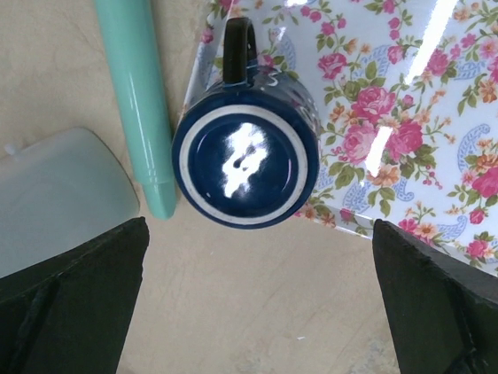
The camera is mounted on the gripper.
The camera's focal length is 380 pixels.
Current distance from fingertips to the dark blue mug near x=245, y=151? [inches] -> 2.5 inches
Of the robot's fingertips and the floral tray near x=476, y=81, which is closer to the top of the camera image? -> the floral tray near x=476, y=81
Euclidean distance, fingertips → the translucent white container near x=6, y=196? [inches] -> 6.6 inches
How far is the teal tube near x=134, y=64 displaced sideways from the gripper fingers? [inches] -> left by 3.4 inches
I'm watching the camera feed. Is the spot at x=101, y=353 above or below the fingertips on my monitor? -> below
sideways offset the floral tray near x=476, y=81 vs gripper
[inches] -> right by 5.8 inches
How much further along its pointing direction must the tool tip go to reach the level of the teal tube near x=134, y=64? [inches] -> 5.2 inches
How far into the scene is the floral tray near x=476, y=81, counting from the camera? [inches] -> 10.6 inches
